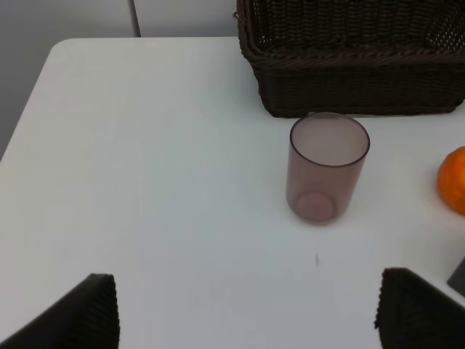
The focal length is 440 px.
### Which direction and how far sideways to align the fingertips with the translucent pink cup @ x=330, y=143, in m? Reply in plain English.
The side offset from the fingertips to the translucent pink cup @ x=330, y=143 works out to 0.085 m right.

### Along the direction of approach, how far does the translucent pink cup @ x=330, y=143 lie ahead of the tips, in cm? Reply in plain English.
Along the tool axis, the translucent pink cup @ x=330, y=143 sits beyond the tool tip by 28.4 cm.

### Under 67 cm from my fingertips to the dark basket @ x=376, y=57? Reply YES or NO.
YES

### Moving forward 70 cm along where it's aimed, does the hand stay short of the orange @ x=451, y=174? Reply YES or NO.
NO

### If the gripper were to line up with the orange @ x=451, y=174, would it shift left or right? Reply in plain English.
Relative to the end effector, the orange @ x=451, y=174 falls on the right.

